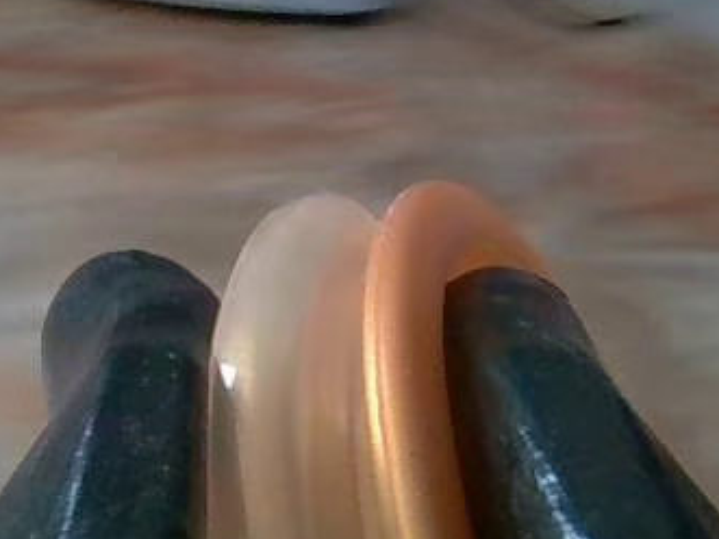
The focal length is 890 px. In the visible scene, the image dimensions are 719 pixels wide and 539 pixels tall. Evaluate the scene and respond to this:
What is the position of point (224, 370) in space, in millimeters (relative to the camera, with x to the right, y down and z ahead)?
(-12, 9, 76)

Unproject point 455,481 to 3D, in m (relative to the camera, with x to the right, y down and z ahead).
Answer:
(0.007, 0.016, 0.069)

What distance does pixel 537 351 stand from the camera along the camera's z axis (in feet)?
0.241

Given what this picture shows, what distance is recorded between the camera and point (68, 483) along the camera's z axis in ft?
0.195

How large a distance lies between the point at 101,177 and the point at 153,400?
345mm

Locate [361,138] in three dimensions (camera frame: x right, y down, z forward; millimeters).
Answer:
(0, -67, 452)

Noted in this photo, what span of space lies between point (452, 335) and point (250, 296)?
0.019m

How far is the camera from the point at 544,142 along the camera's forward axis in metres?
0.470

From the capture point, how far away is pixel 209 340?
0.078 m

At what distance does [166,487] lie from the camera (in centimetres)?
6.0

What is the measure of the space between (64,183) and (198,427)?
0.343m

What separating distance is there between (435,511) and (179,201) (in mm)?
333

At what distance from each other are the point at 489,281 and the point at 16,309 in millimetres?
264

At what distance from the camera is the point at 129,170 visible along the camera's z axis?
1.312 feet

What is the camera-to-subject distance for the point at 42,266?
1.094 feet

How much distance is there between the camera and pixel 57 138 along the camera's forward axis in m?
0.417

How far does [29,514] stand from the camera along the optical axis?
0.195 ft
